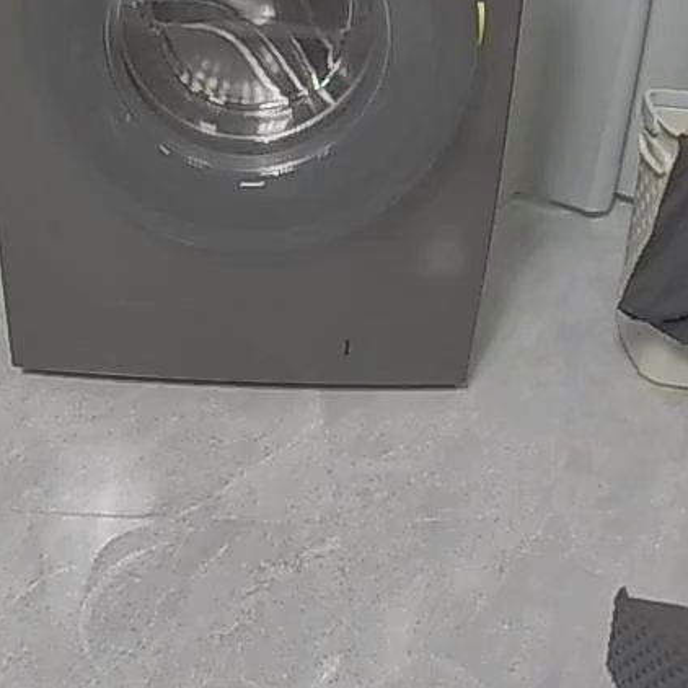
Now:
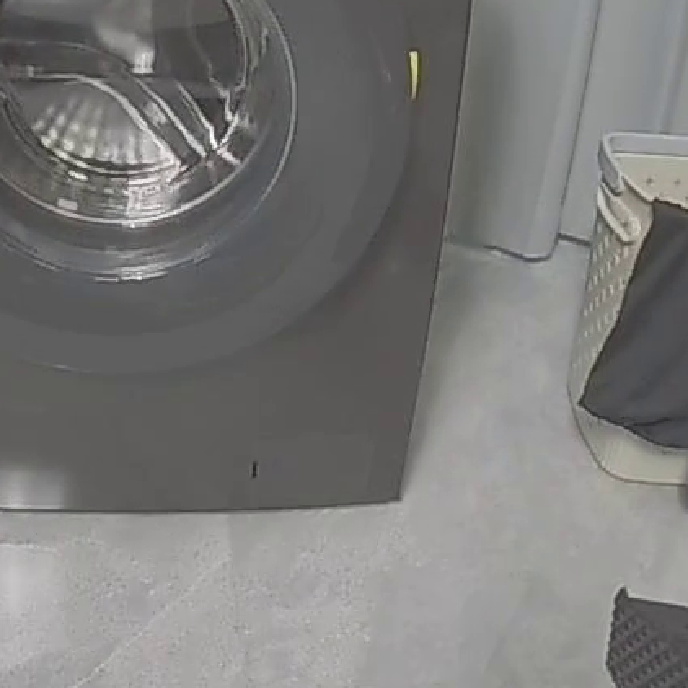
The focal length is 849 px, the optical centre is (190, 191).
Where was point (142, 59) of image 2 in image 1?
[261, 14]
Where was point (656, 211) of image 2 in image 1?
[682, 144]
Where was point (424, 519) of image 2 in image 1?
[487, 402]
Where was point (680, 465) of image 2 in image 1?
out of view
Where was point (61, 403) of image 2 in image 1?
[192, 284]
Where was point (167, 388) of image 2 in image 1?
[279, 273]
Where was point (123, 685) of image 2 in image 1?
[236, 507]
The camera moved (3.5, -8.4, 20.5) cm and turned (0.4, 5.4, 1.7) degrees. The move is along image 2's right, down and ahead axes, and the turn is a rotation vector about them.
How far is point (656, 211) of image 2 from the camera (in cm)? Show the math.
Match in image 1: (682, 144)
Lens distortion: too large to triangulate
Depth ≈ 77.1 cm
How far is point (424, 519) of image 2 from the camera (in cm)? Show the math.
Match in image 1: (487, 402)
Lens distortion: too large to triangulate
Depth ≈ 86.3 cm
